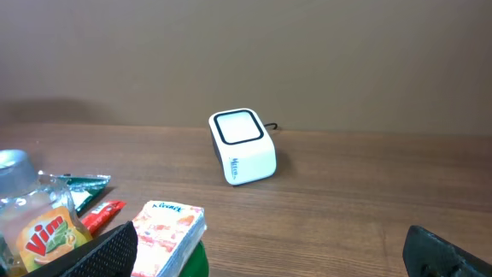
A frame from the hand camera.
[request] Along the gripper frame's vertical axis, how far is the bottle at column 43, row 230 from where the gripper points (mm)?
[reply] 98 mm down
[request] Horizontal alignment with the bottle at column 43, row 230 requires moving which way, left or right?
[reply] left
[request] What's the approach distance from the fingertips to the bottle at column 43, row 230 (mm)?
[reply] 106 mm
